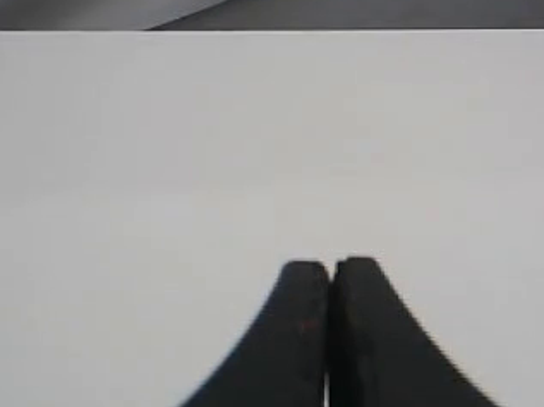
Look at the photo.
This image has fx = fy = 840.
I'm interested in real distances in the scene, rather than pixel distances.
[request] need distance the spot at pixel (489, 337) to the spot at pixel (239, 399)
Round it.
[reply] That's roughly 13 inches.
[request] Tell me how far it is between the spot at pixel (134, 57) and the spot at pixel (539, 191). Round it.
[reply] ~13 inches
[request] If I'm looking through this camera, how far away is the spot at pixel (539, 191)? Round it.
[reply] Roughly 19 inches.
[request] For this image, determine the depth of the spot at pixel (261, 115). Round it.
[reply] I'd say 23 inches.
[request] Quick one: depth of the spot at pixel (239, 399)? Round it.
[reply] I'd estimate 3 inches.
